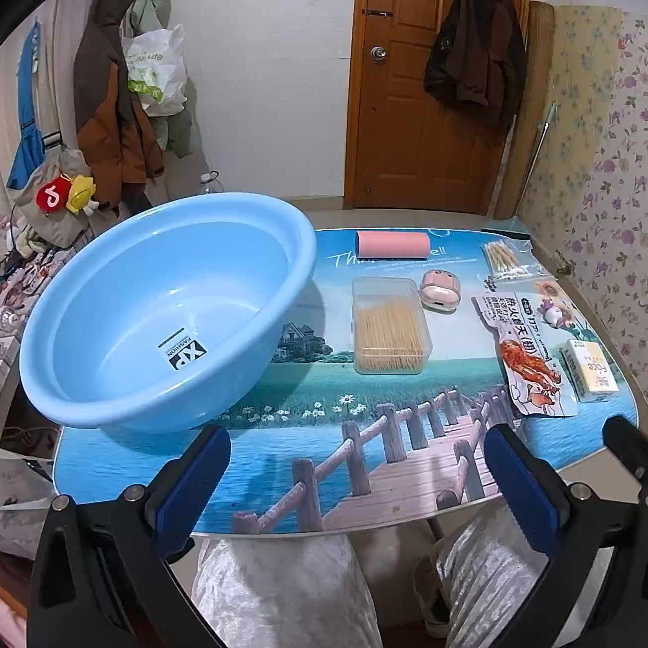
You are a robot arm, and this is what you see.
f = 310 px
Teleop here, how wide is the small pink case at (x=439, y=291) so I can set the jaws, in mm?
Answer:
Roughly 41 mm.
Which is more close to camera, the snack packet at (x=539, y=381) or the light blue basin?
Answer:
The snack packet.
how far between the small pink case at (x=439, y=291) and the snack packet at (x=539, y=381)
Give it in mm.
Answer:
Roughly 126 mm.
